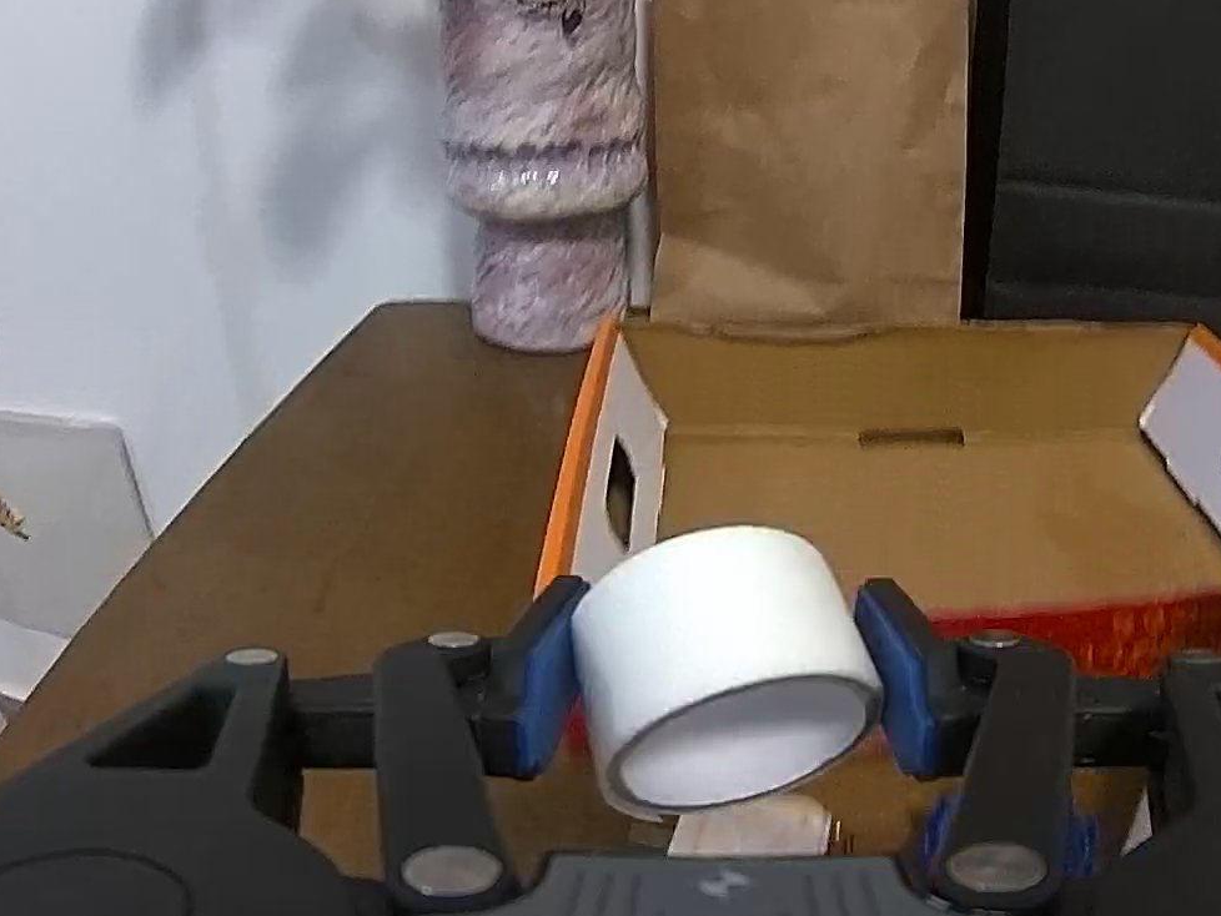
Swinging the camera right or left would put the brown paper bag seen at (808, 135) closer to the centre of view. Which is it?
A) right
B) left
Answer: A
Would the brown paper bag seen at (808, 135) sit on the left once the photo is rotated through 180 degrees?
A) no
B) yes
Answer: B
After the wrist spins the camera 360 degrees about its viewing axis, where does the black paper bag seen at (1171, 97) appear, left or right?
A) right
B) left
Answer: A
